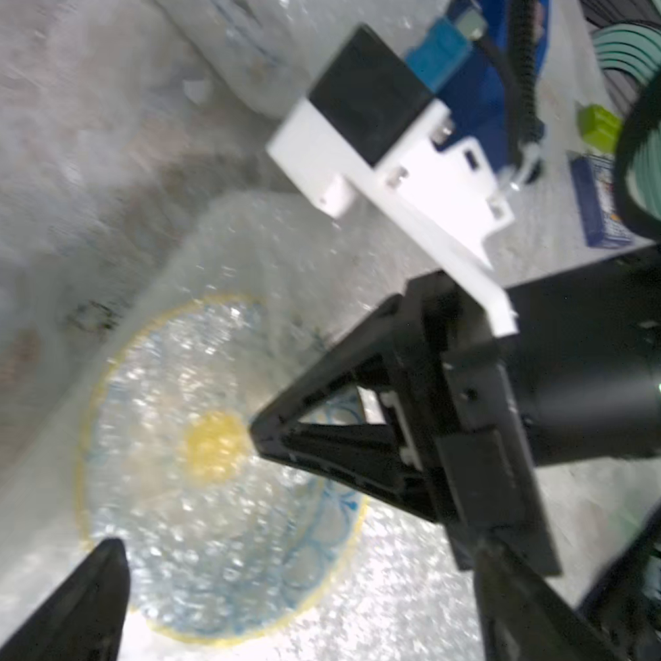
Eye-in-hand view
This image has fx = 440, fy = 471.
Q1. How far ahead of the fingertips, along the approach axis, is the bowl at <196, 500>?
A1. The bowl at <196, 500> is 5.9 centimeters ahead.

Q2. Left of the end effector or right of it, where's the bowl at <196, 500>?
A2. Left, judging by the image.

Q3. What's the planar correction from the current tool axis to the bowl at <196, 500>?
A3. Move the gripper 4.1 centimeters left and 5.7 centimeters down.

